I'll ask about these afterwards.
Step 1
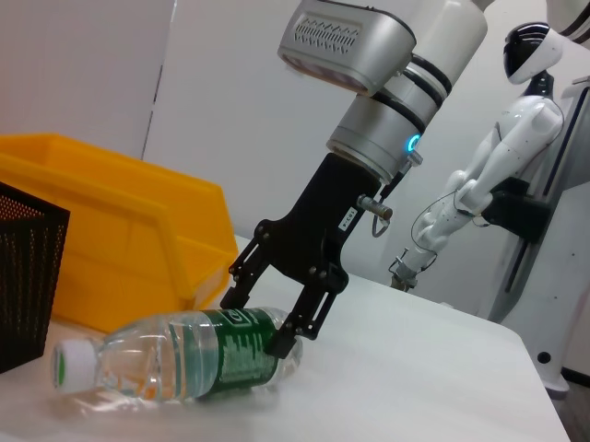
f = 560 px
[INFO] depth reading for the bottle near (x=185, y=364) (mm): 367
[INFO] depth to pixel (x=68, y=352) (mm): 334
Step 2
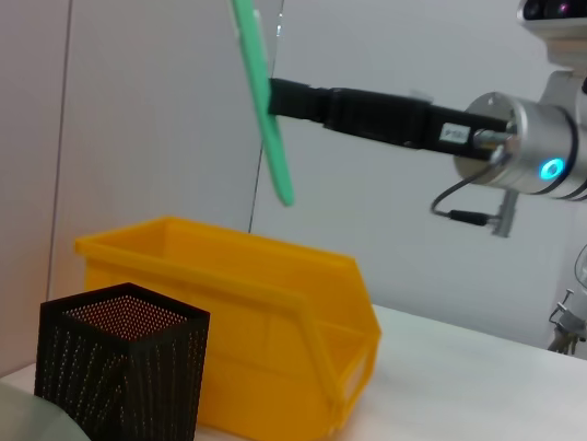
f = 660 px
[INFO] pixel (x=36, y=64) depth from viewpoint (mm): 484
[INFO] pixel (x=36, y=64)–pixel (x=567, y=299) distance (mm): 1870
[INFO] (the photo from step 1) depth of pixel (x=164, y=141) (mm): 870
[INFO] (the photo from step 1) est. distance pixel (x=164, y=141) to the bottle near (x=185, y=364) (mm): 563
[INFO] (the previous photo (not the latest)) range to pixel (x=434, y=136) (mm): 2395
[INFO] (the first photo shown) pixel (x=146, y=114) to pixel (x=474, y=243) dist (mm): 1864
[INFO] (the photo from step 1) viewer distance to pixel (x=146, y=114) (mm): 851
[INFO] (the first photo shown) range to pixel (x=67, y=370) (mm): 333
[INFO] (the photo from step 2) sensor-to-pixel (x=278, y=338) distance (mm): 448
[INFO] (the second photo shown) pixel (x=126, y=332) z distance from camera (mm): 439
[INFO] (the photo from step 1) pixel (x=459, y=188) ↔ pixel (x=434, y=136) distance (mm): 420
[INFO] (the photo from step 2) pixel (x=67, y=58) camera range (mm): 513
